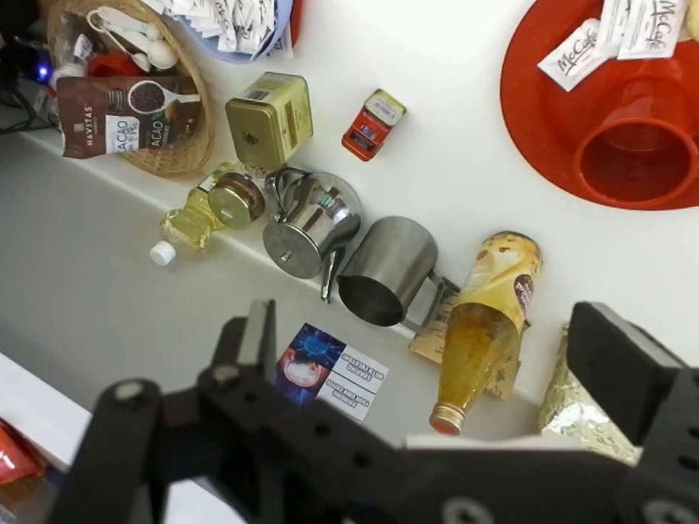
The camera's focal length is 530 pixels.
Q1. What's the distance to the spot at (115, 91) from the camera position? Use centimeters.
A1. Around 71.0 centimeters.

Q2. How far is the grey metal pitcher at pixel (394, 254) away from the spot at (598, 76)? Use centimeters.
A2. 30.3 centimeters or so.

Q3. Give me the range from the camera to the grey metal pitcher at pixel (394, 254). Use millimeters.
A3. About 707 millimeters from the camera.

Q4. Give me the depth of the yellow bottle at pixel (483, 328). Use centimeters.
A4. Around 60.4 centimeters.

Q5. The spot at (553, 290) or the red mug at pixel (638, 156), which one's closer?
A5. Pretty sure it's the red mug at pixel (638, 156).

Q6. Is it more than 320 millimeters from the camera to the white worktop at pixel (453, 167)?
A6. yep

